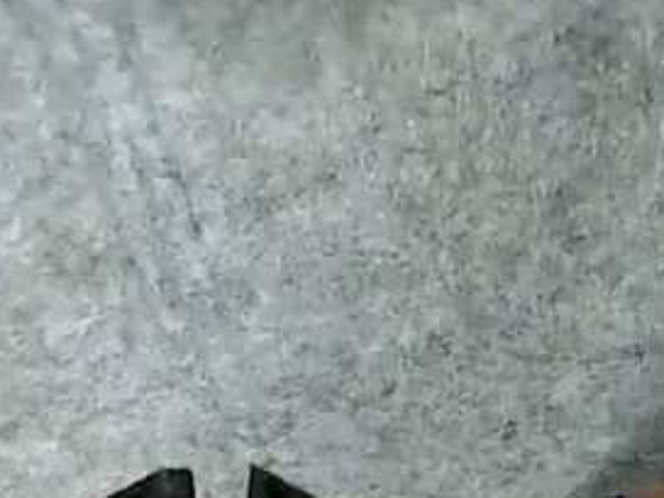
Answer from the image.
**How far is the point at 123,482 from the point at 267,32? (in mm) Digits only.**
85

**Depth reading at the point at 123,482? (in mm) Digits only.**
197

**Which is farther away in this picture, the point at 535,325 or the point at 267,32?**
point at 535,325

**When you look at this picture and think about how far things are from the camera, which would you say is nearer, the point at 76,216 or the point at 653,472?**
point at 76,216

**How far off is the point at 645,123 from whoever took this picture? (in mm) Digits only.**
190

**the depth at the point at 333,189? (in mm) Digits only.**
180

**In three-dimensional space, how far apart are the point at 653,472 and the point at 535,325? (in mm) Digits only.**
49

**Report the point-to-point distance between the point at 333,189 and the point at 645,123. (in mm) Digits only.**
53

